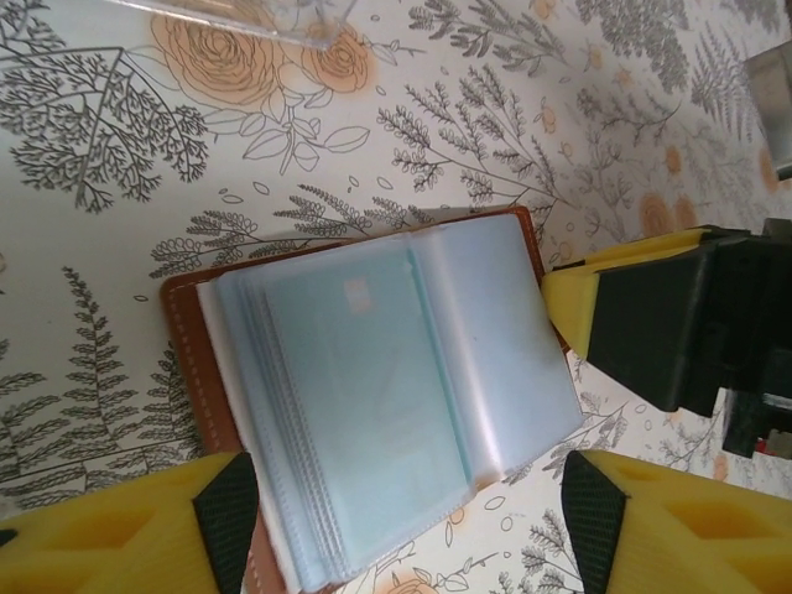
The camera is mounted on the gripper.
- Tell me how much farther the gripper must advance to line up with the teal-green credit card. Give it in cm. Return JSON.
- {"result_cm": 5.2}
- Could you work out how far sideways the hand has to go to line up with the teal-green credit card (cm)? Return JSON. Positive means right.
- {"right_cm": -1.6}
